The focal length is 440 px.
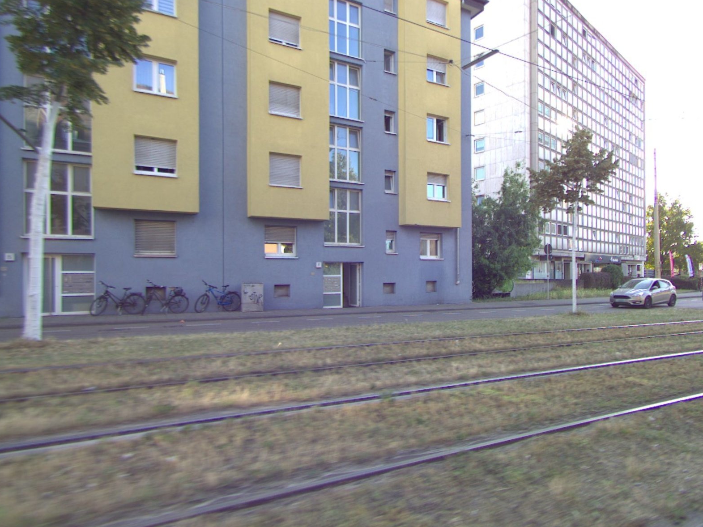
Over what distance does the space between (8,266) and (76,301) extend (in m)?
2.13

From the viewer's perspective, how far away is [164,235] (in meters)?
16.9

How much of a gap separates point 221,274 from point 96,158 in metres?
5.58

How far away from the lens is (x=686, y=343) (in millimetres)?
7916

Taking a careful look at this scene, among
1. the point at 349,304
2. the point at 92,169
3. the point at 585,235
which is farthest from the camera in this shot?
the point at 585,235

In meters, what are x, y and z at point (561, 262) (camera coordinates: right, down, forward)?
(23.94, -0.09, 48.85)

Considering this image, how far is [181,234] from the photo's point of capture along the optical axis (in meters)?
17.0

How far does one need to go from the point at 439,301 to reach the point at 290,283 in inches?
313

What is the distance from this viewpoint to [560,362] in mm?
6292

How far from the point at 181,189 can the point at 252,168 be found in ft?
8.96

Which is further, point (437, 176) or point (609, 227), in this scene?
point (609, 227)

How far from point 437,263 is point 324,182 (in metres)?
7.25

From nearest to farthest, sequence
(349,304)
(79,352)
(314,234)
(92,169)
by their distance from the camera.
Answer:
(79,352) < (92,169) < (314,234) < (349,304)

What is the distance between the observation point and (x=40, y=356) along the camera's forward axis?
7300mm

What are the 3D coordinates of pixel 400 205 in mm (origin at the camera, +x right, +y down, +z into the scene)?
(2355, -2683, 21017)

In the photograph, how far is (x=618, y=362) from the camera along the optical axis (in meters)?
6.29

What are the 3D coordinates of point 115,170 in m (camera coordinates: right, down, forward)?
(-8.01, -3.04, 15.54)

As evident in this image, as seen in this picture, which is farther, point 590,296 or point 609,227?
point 609,227

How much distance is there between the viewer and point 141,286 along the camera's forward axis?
1639 cm

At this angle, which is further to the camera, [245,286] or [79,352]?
[245,286]

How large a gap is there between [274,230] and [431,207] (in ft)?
25.3

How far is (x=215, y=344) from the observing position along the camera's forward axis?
27.7 feet

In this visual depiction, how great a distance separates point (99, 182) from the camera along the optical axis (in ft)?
50.3
